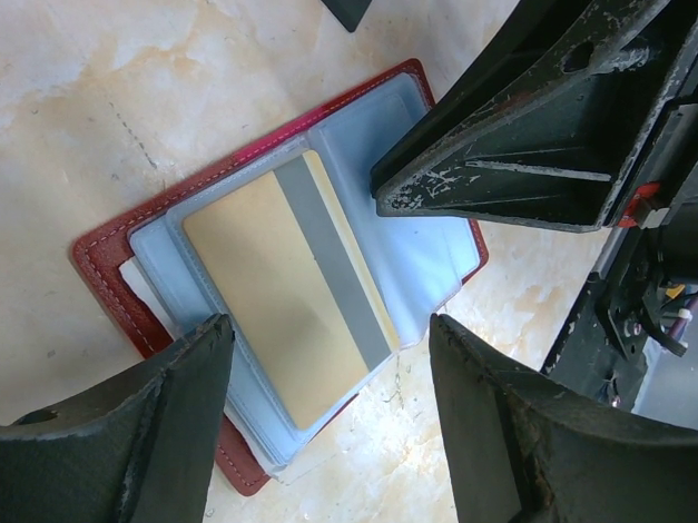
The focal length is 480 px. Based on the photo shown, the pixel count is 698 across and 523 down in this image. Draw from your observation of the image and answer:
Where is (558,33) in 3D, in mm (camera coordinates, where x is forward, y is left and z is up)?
(156, -67, 73)

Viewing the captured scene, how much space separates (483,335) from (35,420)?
0.22 m

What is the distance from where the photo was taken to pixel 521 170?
165 millimetres

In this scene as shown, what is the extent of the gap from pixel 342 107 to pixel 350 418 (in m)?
0.13

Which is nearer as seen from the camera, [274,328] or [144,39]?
[144,39]

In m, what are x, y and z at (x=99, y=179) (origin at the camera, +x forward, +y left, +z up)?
(0.135, 0.072, 0.023)

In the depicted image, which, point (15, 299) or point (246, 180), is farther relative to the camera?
point (246, 180)

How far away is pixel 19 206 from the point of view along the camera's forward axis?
0.12 metres

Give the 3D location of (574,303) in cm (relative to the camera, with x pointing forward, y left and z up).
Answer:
(33.0, -15.2, -2.8)

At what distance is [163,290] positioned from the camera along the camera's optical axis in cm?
14.5

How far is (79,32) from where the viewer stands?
0.425ft

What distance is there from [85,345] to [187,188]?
56 mm

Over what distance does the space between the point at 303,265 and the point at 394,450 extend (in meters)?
0.10

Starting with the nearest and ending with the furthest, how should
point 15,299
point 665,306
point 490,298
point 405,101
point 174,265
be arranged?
point 15,299 → point 174,265 → point 405,101 → point 490,298 → point 665,306

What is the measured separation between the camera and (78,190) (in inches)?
5.17

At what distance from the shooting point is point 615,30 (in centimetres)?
12.8

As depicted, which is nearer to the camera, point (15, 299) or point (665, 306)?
point (15, 299)

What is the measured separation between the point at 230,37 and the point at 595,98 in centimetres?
11.9

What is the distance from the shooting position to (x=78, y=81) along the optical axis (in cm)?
13.0

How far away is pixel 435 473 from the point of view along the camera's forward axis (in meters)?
0.24

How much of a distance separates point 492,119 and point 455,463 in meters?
0.10

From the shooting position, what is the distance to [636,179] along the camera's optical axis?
15.8cm

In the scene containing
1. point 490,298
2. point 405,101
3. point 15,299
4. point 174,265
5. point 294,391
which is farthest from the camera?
point 490,298
